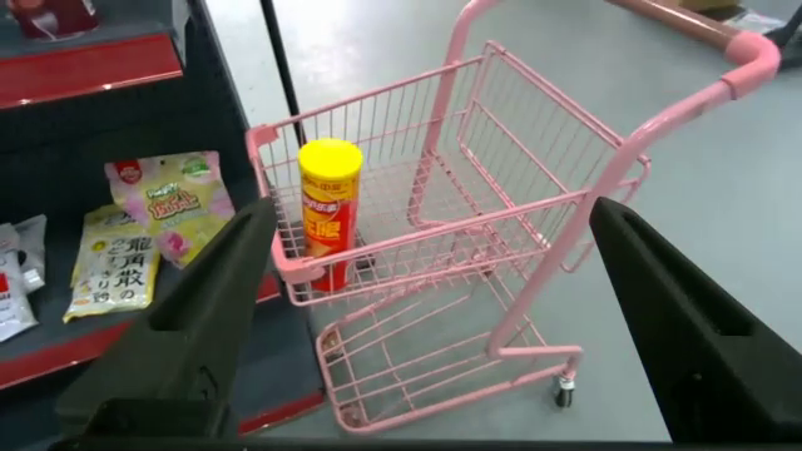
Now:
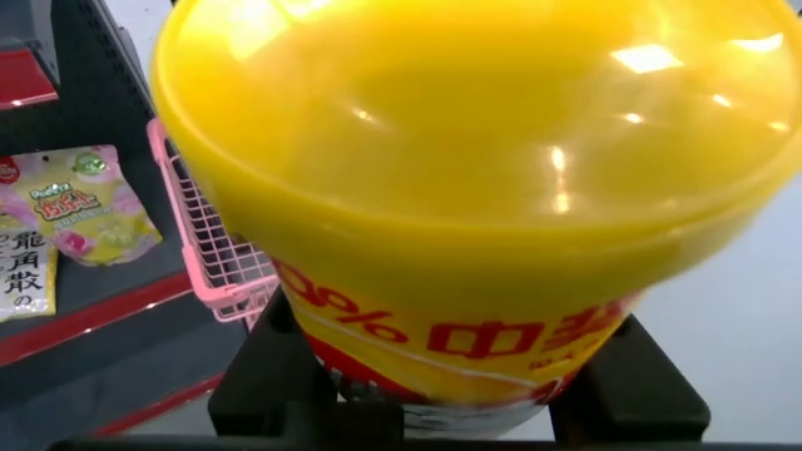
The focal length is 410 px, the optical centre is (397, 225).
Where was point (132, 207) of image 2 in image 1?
[225, 210]
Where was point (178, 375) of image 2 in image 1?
[248, 401]
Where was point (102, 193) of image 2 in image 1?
[202, 194]
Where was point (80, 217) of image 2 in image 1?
[182, 218]
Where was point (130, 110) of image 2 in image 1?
[232, 137]
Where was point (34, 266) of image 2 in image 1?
[140, 265]
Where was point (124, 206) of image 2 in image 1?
[219, 208]
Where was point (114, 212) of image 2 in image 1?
[210, 214]
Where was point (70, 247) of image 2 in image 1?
[171, 247]
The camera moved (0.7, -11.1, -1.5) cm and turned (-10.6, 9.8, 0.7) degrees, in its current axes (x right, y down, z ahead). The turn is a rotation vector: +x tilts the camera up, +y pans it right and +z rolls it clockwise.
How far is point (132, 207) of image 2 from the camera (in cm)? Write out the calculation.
Match in image 1: (225, 210)
Lens distortion: small
Corrected for the turn = (225, 210) rotated by (10.6, -9.8, -0.7) degrees = (129, 130)
Shift in y = 130 - 207 = -77 px
Pixels from centre = 130 - 225 = -95 px
Depth = (focal length × move down - pixels from centre × move ahead) / shift = (410 × (-11.1) - (-95) × (-1.5)) / (-77) = (-4551 - 142.5) / (-77) = -4693.5 / (-77) = 61.0 cm
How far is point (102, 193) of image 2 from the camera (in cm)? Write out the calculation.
Match in image 1: (202, 194)
Lens distortion: small
Corrected for the turn = (202, 194) rotated by (10.6, -9.8, -0.7) degrees = (98, 111)
Shift in y = 111 - 193 = -82 px
Pixels from centre = 111 - 225 = -114 px
Depth = (focal length × move down - pixels from centre × move ahead) / shift = (410 × (-11.1) - (-114) × (-1.5)) / (-82) = (-4551 - 171) / (-82) = -4722 / (-82) = 57.6 cm
